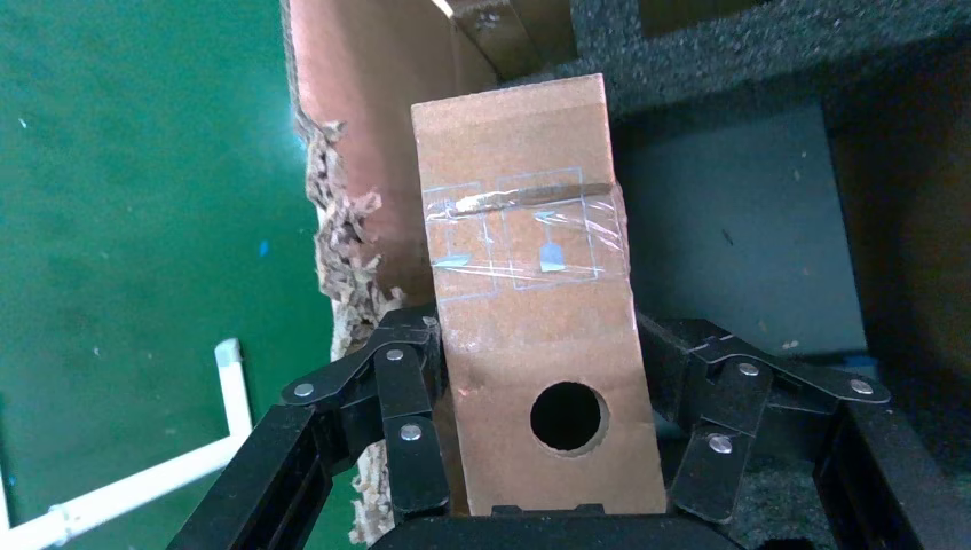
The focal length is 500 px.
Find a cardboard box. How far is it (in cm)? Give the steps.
Location: (520, 189)
Endpoints: (441, 323), (630, 293)
Span in pixels = √((630 - 441)² + (323 - 293)²) = 191 px
Physical span ≈ 5.2 cm
Distance from the camera = focal length × physical span / span in pixels = 500 × 5.2 / 191 = 13.6 cm
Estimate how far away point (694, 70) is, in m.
0.29
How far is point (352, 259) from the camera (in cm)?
22.3
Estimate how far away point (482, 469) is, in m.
0.14
